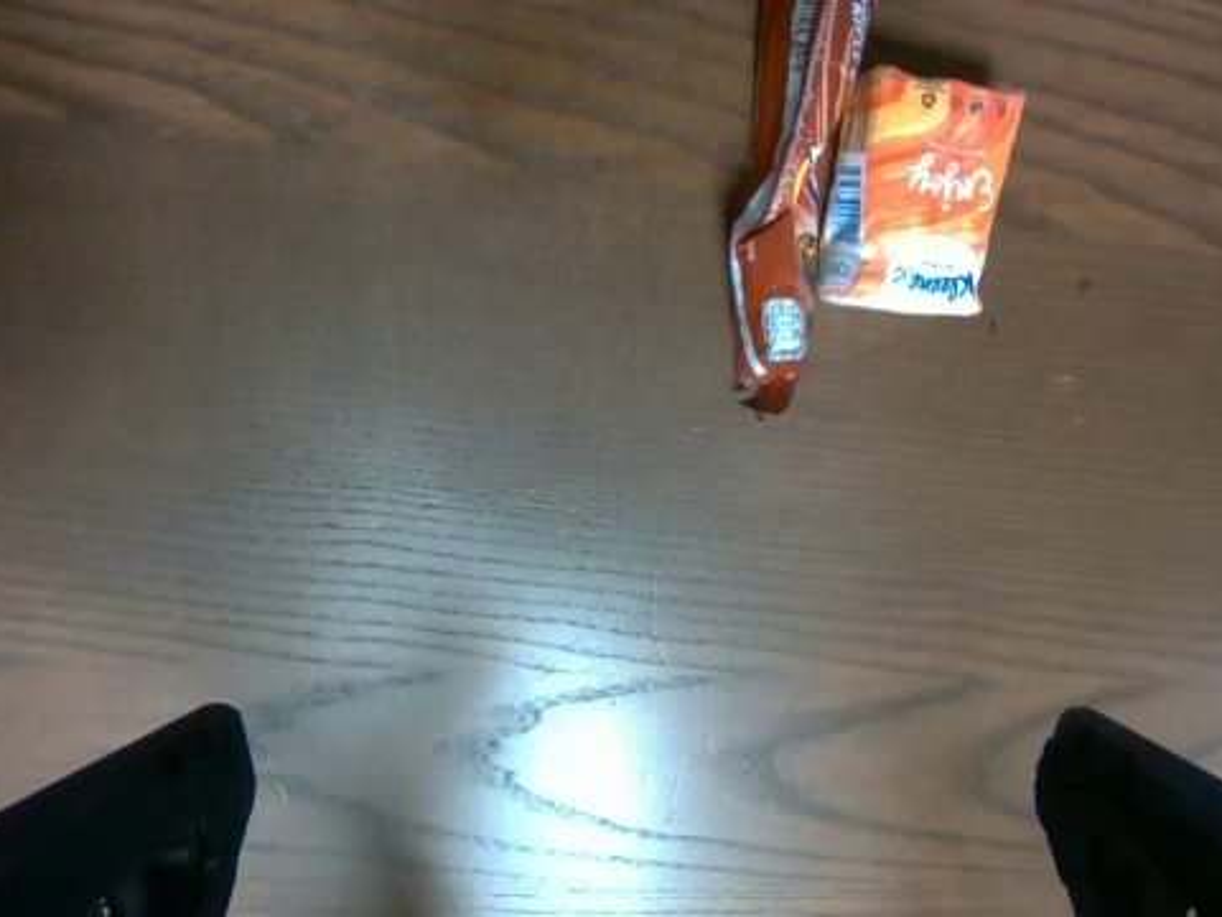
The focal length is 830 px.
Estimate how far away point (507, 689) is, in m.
0.314
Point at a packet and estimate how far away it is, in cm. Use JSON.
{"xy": [927, 136], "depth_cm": 25.7}
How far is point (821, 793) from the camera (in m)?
0.344
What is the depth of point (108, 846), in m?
0.071
